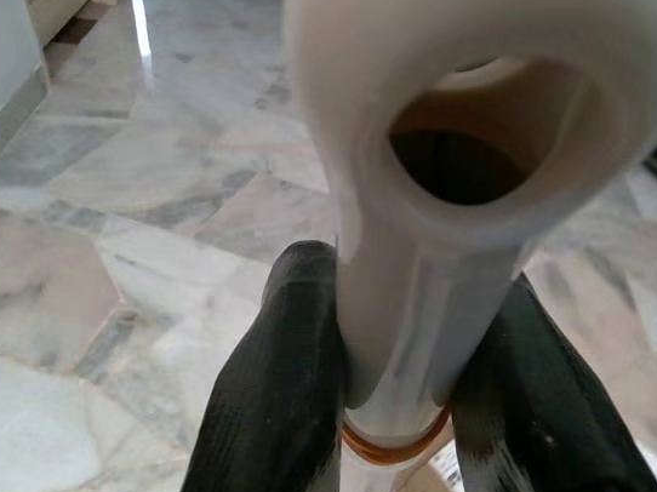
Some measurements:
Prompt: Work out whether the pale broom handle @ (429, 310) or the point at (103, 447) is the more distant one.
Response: the point at (103, 447)

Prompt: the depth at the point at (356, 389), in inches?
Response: roughly 3.0 inches

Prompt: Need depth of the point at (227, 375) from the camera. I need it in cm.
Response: roughly 7.0 centimetres

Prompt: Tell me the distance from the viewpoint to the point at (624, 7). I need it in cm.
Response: roughly 5.0 centimetres

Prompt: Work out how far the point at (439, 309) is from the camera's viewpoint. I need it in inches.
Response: roughly 2.4 inches

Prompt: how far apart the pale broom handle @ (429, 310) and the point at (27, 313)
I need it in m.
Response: roughly 1.073 metres

